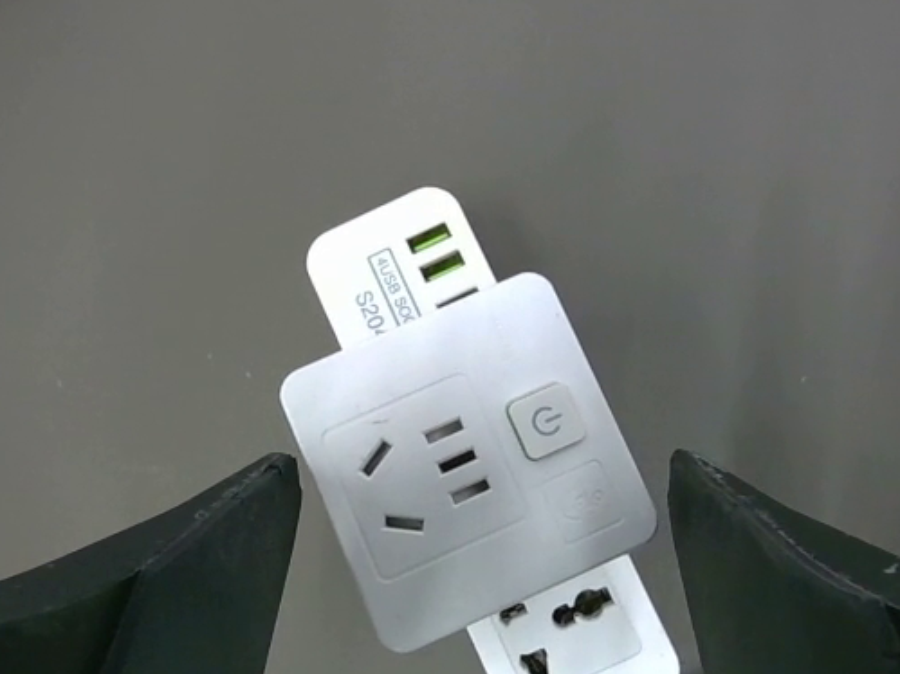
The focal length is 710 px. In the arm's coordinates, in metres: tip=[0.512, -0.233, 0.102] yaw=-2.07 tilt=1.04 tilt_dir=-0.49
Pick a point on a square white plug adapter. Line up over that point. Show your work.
Square white plug adapter: at (459, 460)
Going straight down, the gripper lands at: (480, 470)
Error right in the picture: about -0.005 m
Error up in the picture: about 0.002 m
Picture right, in the arm's axes = (cos(yaw), sin(yaw)) = (cos(-2.07), sin(-2.07)) = (-0.479, -0.878)
Picture up, in the arm's axes = (-sin(yaw), cos(yaw)) = (0.878, -0.479)
Move = error right * picture right + error up * picture up = -0.005 * (-0.479, -0.878) + 0.002 * (0.878, -0.479) = (0.004, 0.003) m
Goal = tip + move = (0.512, -0.233) + (0.004, 0.003) = (0.516, -0.230) m
Distance to move = sqrt(0.004^2 + 0.003^2) = 0.005 m
Lined up before the move (within 0.02 m)? 0.005 < 0.02, so yes
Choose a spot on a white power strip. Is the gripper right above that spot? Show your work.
White power strip: at (583, 656)
Going straight down, the gripper lands at: (480, 470)
Error right in the picture: about 0.026 m
Error up in the picture: about -0.047 m
Picture right, in the arm's axes = (cos(yaw), sin(yaw)) = (cos(-2.07), sin(-2.07)) = (-0.479, -0.878)
Picture up, in the arm's axes = (-sin(yaw), cos(yaw)) = (0.878, -0.479)
Move = error right * picture right + error up * picture up = 0.026 * (-0.479, -0.878) + (-0.047) * (0.878, -0.479) = (-0.054, 0.000) m
Goal = tip + move = (0.512, -0.233) + (-0.054, 0.000) = (0.458, -0.233) m
Distance to move = sqrt((-0.054)^2 + 0.000^2) = 0.054 m
Lined up (within 0.02 m)? 0.054 >= 0.02, so no
